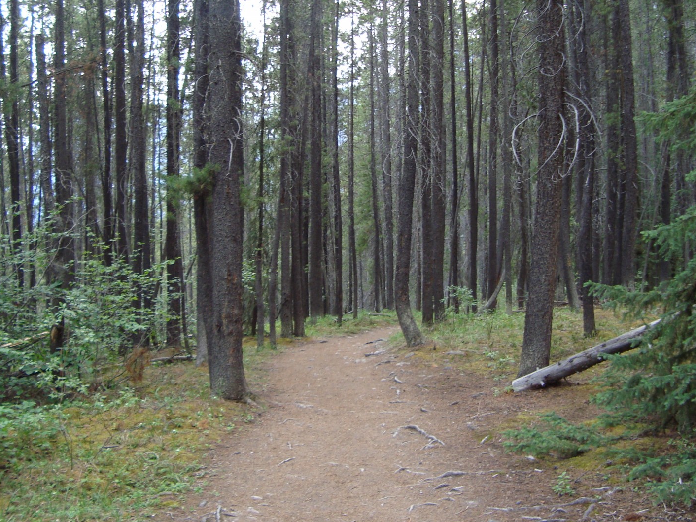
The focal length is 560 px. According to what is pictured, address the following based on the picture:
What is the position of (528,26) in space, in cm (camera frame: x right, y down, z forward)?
(391, -509, 1187)

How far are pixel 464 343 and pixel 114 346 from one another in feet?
23.8

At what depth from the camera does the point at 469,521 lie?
501 centimetres

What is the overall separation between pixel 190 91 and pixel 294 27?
14.0 feet

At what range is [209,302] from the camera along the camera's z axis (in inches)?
425

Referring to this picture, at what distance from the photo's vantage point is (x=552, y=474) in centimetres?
570

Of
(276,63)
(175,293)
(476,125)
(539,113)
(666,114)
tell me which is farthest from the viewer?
(476,125)

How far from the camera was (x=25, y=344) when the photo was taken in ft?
26.3

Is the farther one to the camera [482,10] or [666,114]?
[482,10]

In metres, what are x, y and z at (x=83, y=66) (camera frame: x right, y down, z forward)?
(-6.22, -4.58, 12.97)

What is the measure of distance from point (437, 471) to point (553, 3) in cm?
687

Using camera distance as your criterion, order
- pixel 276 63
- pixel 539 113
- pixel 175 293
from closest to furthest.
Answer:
1. pixel 539 113
2. pixel 175 293
3. pixel 276 63

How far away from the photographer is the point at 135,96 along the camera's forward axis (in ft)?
46.6

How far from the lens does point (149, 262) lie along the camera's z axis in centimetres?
1657

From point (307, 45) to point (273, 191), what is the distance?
16.7 ft

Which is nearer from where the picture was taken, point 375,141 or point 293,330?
point 293,330

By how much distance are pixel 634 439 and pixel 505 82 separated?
13239 millimetres

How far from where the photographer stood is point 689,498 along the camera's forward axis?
4139 millimetres

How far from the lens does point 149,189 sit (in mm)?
31504

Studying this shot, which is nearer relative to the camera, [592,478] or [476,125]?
[592,478]

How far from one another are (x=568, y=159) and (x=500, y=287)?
21.3 feet

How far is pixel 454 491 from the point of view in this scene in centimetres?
573

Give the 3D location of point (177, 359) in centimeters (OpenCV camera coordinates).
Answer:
(-404, 232, 1353)
